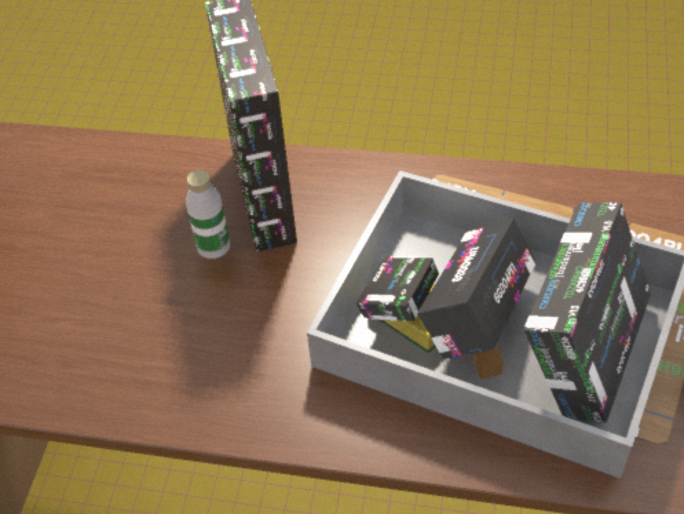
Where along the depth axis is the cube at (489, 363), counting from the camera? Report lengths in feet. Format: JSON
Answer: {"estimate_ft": 4.1}
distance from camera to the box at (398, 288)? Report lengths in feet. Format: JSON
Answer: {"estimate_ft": 4.1}
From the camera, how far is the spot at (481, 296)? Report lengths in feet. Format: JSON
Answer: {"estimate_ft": 3.9}
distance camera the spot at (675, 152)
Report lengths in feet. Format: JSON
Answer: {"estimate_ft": 8.9}
